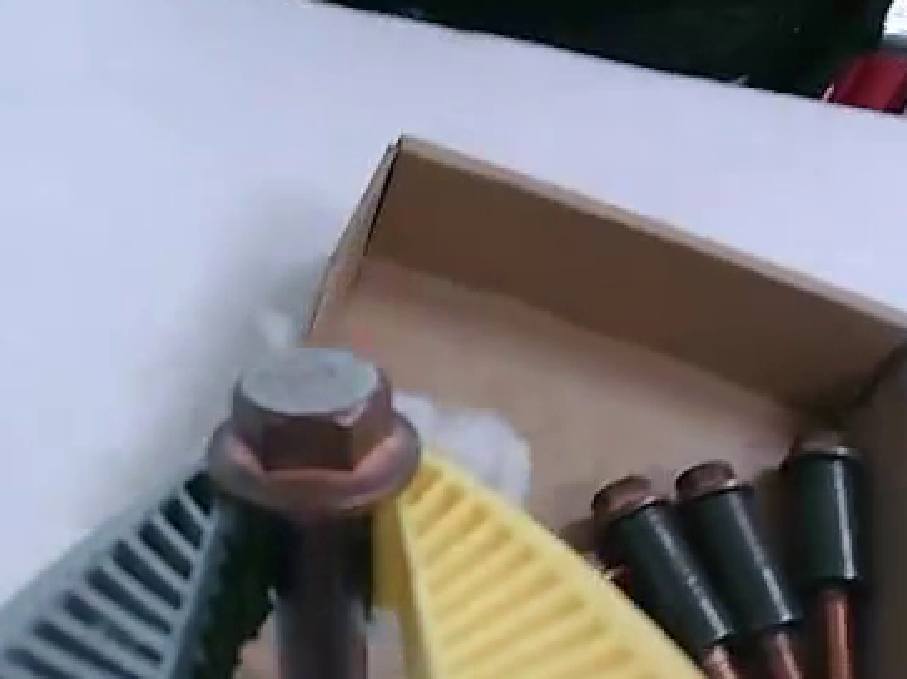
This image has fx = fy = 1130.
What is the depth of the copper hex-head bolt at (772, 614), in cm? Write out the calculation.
Physical size ≈ 1.5 cm
Edges: (737, 629), (795, 606)
Apparent size = √((795 − 737)² + (629 − 606)²) = 62 px
Depth = focal length × physical size ÷ apparent size = 1130 × 1.5 ÷ 62 = 27.3 cm
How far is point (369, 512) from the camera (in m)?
0.114
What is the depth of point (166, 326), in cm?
32.0
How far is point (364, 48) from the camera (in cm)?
44.0
